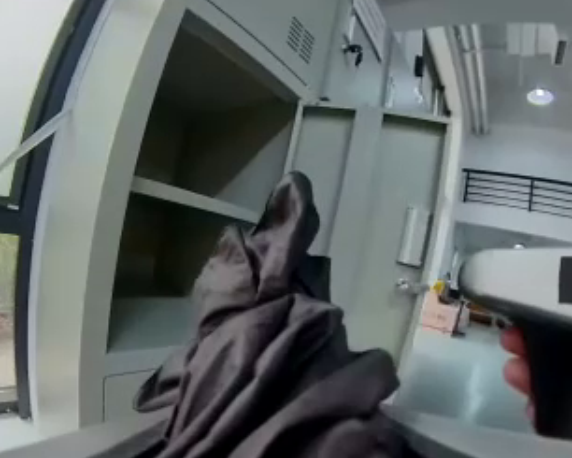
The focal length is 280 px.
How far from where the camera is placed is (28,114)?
62.3 cm

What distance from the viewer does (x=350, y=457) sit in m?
0.07

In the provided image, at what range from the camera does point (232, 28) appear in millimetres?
344

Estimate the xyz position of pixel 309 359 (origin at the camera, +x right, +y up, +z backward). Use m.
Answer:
(0.009, -0.045, -0.091)

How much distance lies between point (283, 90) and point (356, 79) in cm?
24.4

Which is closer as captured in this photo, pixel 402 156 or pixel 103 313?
pixel 103 313

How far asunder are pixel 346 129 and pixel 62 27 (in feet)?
3.09

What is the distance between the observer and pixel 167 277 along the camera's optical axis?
0.66m

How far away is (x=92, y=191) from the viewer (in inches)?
10.50

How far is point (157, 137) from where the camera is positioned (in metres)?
0.67

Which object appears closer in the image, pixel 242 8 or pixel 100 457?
pixel 100 457

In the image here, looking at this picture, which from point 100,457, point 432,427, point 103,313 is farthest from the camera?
point 103,313

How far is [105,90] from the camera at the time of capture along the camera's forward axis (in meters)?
0.32

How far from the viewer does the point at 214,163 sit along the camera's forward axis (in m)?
0.62

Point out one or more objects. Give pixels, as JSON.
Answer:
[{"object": "folded umbrella", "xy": [285, 414]}]

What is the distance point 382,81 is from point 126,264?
0.83 metres

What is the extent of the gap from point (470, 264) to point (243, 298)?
0.11 meters

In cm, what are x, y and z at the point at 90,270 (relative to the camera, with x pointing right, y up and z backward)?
(-19.5, -3.8, -24.2)
